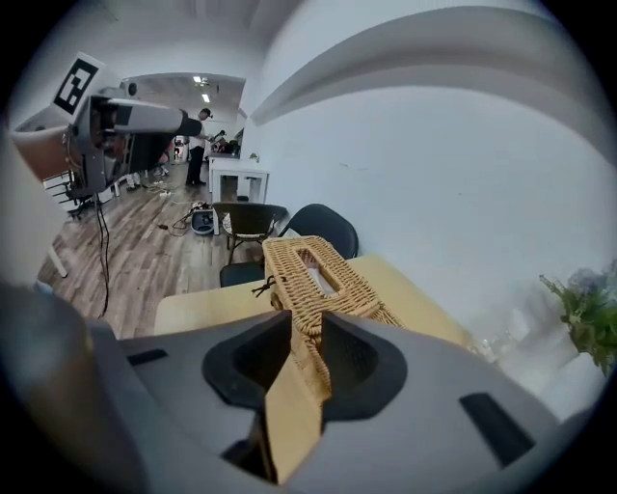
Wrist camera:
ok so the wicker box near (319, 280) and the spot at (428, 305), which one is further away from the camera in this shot the spot at (428, 305)
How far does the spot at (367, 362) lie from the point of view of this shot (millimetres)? 61 mm
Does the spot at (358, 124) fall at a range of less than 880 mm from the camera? yes
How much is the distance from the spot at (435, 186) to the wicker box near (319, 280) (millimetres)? 397 mm
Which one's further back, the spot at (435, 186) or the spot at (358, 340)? the spot at (435, 186)
